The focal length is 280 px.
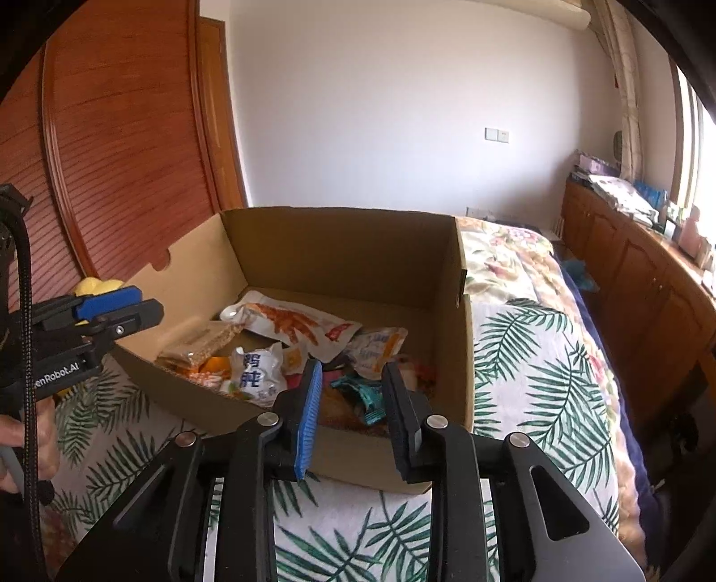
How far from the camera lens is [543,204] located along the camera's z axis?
157.8 centimetres

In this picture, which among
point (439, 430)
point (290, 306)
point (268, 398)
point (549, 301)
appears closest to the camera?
point (439, 430)

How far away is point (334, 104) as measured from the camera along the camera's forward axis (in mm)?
1576

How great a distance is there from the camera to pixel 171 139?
0.781 metres

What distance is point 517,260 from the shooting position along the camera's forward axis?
0.904 meters

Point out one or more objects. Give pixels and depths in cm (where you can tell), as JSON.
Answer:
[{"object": "palm-leaf cover", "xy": [528, 367], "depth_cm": 24.8}, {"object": "teal wrapper", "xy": [365, 396], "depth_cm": 20.8}, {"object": "wooden wardrobe", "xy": [112, 148]}]

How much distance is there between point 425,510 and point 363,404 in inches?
3.99

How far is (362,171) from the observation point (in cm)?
185.1

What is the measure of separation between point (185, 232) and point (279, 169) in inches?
49.53

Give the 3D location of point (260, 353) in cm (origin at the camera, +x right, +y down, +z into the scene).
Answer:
(-8.3, 5.3, 24.1)

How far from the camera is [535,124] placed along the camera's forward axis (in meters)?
1.260

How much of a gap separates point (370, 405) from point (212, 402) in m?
0.118

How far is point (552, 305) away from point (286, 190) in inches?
79.43

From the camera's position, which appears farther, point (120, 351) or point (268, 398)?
point (268, 398)

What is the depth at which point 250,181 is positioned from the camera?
2.102 meters

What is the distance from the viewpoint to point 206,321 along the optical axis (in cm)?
32.0

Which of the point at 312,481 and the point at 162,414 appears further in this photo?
the point at 162,414

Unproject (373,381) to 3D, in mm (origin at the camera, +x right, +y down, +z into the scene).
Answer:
(20, 74, 233)
